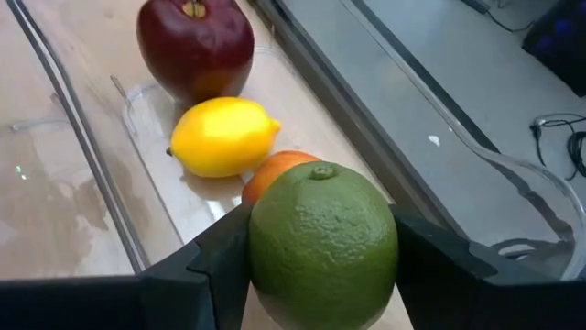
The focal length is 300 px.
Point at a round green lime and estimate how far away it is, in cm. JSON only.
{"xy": [322, 240], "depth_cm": 7.6}
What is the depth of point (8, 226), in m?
0.179
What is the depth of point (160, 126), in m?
0.224
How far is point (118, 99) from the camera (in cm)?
22.8
